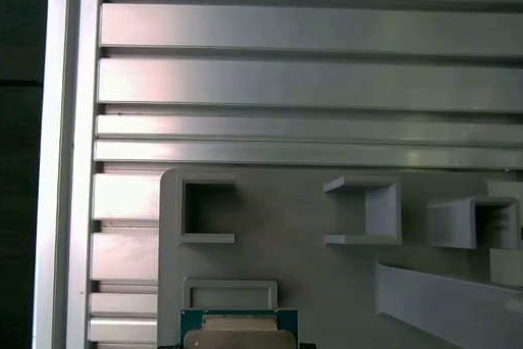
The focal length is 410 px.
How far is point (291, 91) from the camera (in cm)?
27.7
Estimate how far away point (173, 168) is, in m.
0.267
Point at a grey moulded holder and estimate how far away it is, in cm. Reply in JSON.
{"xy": [468, 221], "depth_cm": 22.7}
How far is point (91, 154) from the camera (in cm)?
27.4
